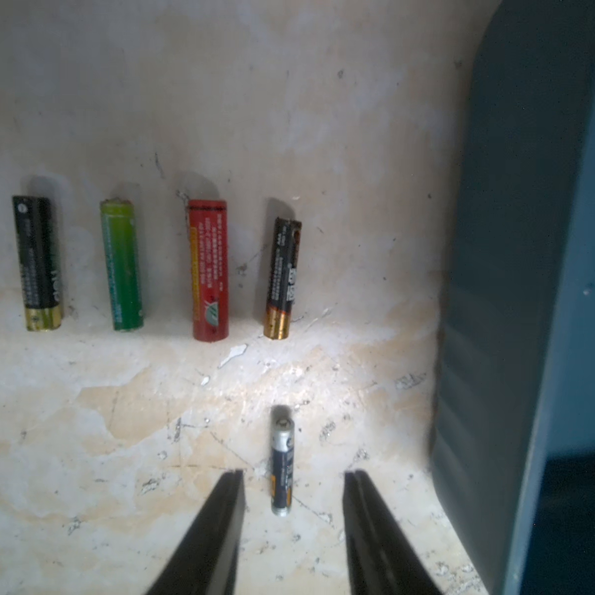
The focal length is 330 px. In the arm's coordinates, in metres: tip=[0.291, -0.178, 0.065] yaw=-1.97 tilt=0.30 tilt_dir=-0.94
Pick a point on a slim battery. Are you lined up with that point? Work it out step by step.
Slim battery: pixel (282, 464)
Where the gripper would land: (284, 395)
Error right in the image ≈ -0.001 m
Error up in the image ≈ -0.025 m
Image right, in the arm's axes = (cos(yaw), sin(yaw)) = (cos(-1.97), sin(-1.97)) = (-0.389, -0.921)
Image up, in the arm's axes = (-sin(yaw), cos(yaw)) = (0.921, -0.389)
Move = error right × image right + error up × image up = -0.001 × (-0.389, -0.921) + (-0.025) × (0.921, -0.389) = (-0.023, 0.011) m
Goal = tip + move = (0.291, -0.178) + (-0.023, 0.011) = (0.268, -0.167) m
Length of the move = √((-0.023)² + 0.011²) = 0.025 m
Lined up (within 0.02 m)? 0.025 ≥ 0.02, so no
